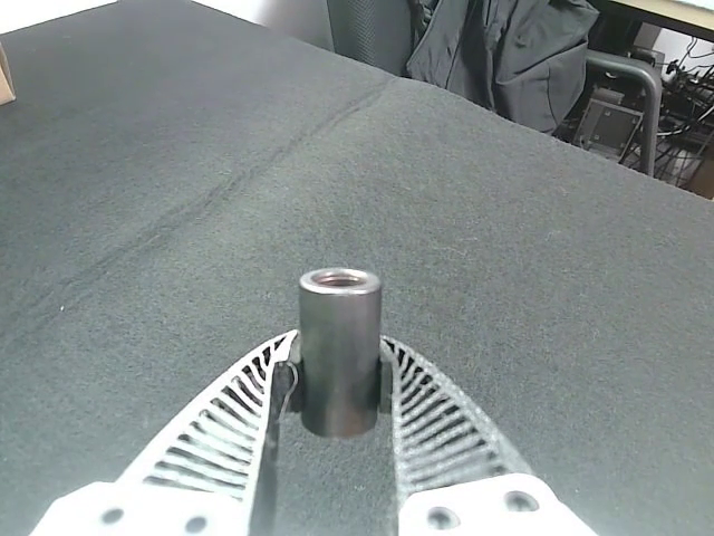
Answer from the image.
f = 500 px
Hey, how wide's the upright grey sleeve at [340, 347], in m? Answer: About 0.019 m, judging by the image.
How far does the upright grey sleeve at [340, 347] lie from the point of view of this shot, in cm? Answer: I'd say 11.7 cm.
